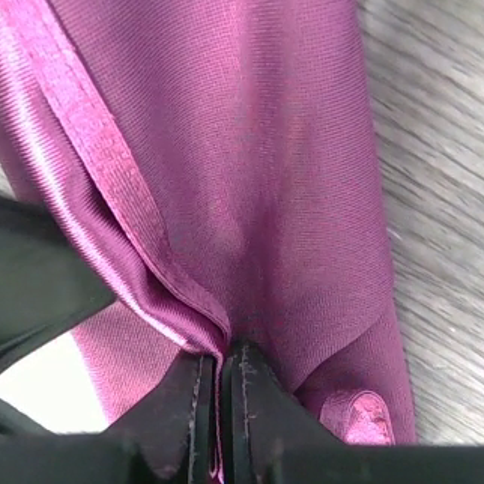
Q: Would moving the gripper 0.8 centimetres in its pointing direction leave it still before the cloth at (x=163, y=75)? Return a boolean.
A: true
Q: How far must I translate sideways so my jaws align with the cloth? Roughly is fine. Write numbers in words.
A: one centimetre left
